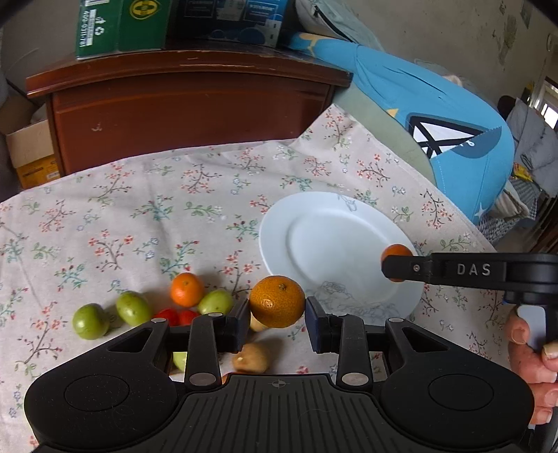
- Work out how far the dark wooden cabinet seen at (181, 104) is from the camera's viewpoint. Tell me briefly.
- Maybe 31 centimeters.
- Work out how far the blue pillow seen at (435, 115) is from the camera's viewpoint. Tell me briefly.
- Maybe 28 centimeters.
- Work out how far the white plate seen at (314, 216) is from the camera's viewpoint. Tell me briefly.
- Maybe 33 centimeters.
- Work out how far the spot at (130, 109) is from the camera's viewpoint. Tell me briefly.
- Maybe 27 centimeters.
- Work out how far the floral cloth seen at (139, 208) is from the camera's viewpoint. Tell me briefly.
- Maybe 28 centimeters.
